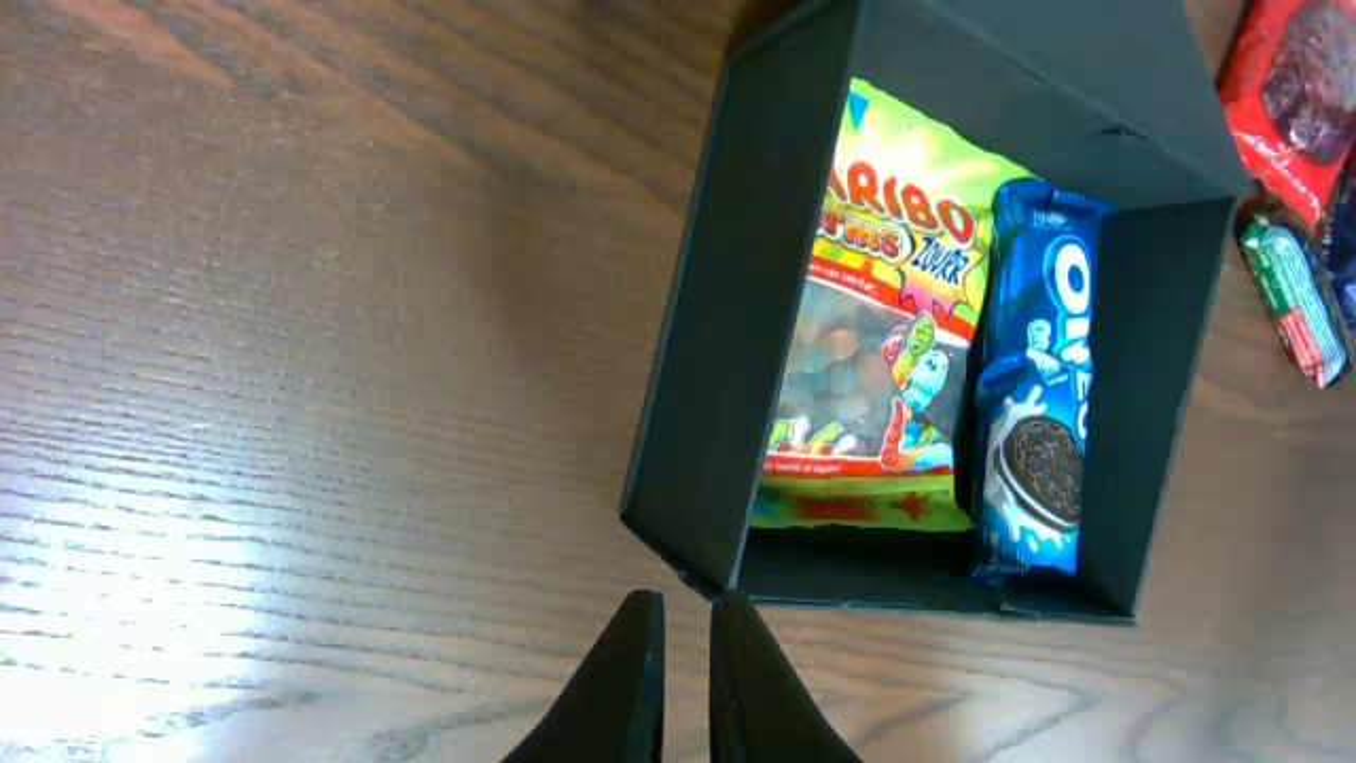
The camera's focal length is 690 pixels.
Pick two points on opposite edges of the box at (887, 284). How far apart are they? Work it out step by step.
True size ≈ 21.1 cm
Endpoints: (684, 238), (1196, 356)
Size in the image = √((1196 − 684)² + (356 − 238)²) = 525 px
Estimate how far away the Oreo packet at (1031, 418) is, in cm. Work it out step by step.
True size ≈ 16.5 cm
Endpoints: (1016, 570), (1054, 189)
Size in the image = √((1054 − 1016)² + (570 − 189)²) = 383 px
Depth = focal length × true size ÷ size in the image = 690 × 16.5 ÷ 383 = 29.7 cm
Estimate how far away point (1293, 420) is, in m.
0.46
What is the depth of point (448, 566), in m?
0.24
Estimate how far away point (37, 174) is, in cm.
18.2
